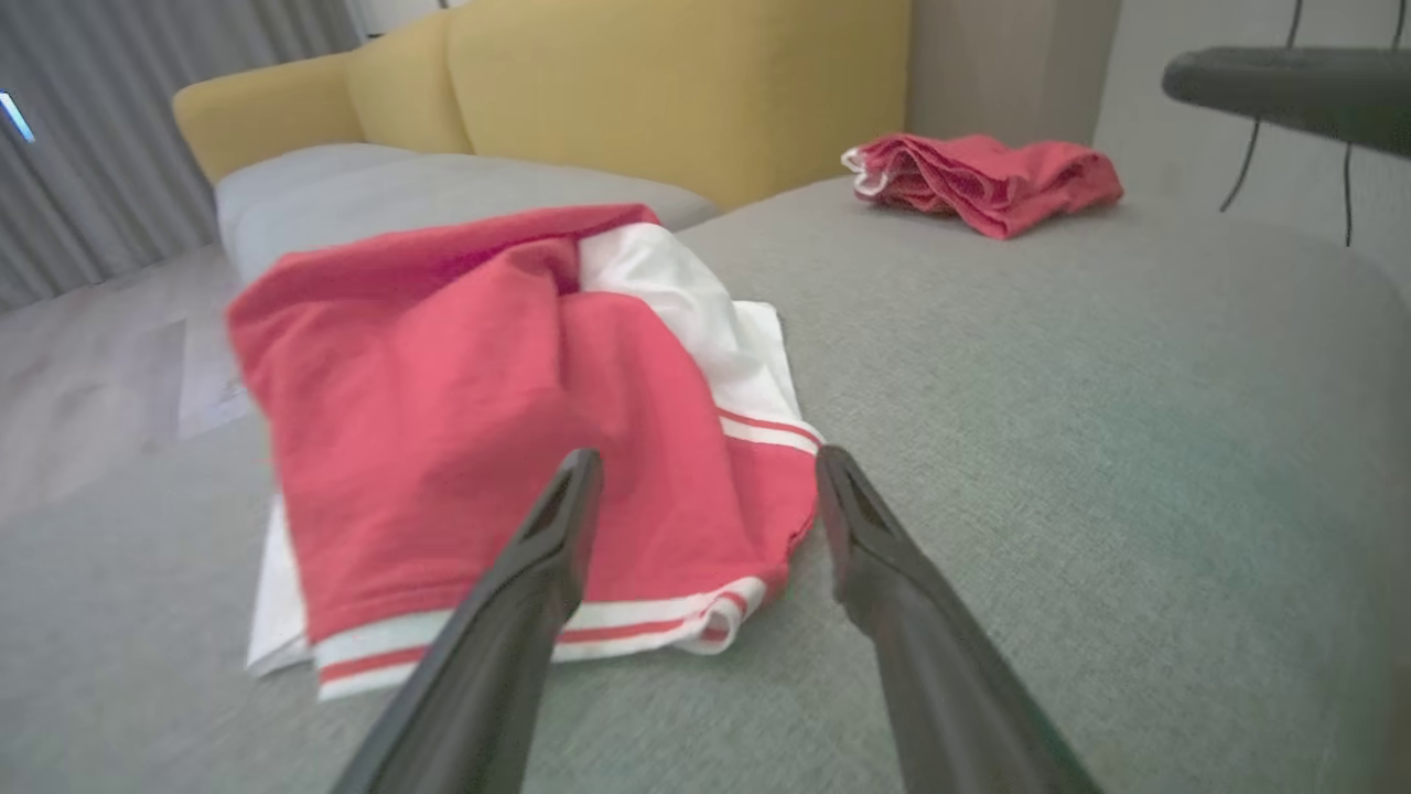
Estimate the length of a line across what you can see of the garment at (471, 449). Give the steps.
Physical size ≈ 16.6 cm
Endpoints: (275, 472), (798, 411)
Apparent size = √((798 - 275)² + (472 - 411)²) = 527 px
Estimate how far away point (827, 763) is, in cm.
12.6
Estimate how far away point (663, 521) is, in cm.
16.5
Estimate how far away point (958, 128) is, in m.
0.780
